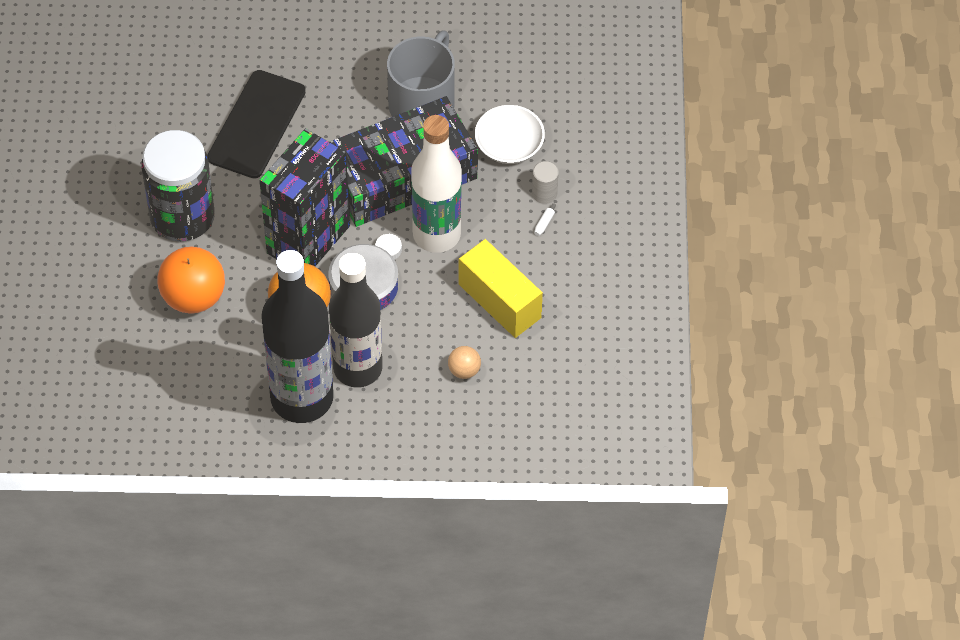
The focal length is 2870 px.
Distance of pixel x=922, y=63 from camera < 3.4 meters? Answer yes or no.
no
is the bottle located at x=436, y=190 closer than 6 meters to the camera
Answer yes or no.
yes
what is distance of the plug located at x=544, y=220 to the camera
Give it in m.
3.56 meters
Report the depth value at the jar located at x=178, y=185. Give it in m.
3.44 meters
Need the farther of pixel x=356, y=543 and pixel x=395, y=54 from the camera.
pixel x=395, y=54
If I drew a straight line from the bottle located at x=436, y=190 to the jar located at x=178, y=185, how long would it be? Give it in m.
0.31 meters
